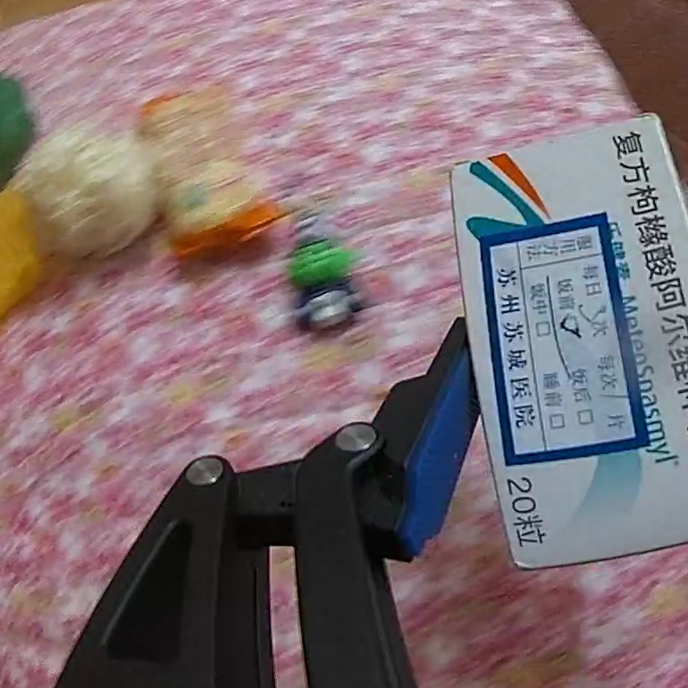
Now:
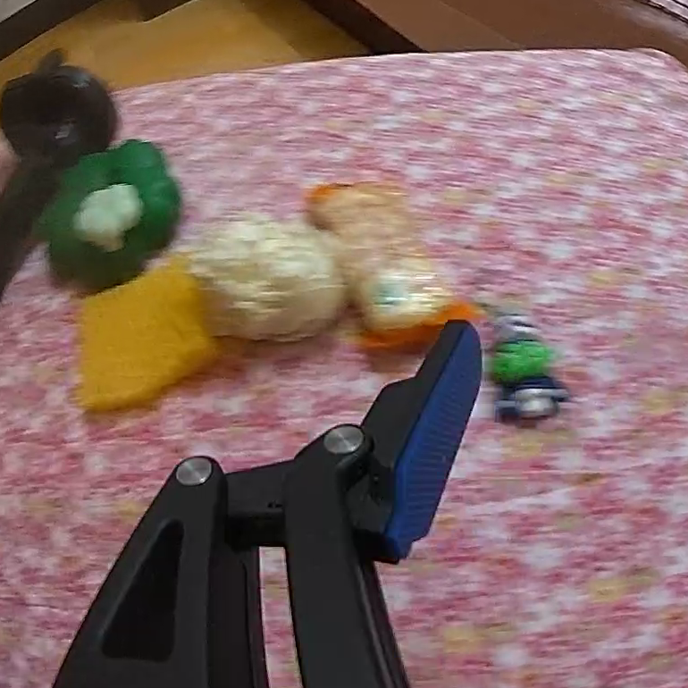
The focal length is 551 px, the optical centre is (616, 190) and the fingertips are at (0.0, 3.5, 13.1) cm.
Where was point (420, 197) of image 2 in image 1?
[245, 105]
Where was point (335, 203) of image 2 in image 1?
[160, 114]
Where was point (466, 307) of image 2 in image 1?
[270, 210]
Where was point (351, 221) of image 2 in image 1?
[170, 129]
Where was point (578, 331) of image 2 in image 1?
[385, 235]
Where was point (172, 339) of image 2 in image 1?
[9, 261]
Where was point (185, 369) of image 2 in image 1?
[21, 290]
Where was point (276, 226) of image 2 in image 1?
[102, 138]
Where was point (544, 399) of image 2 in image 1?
[339, 306]
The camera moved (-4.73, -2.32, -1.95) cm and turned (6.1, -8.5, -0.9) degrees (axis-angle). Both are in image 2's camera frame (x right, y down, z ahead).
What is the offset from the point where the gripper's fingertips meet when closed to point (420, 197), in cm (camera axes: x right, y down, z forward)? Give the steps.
In image 1: (245, 105)
Lens distortion: too large to triangulate
Depth by eye ≈ 27.8 cm
Right of the camera ≈ -10.4 cm
Down from the camera ≈ 0.4 cm
Offset = (right, down, depth) - fingertips = (-10.4, 0.4, 27.8) - (0.0, 3.5, 13.1) = (-10.4, -3.1, 14.7) cm
Would closing now pinch that exact spot? no
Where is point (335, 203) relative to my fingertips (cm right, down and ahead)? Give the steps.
In image 1: (160, 114)
Lens distortion: too large to triangulate
Depth by eye ≈ 24.1 cm
Right of the camera ≈ -13.6 cm
Down from the camera ≈ 0.6 cm
Offset = (right, down, depth) - fingertips = (-13.6, 0.6, 24.1) - (0.0, 3.5, 13.1) = (-13.6, -2.9, 11.0) cm
Would closing now pinch that exact spot? no
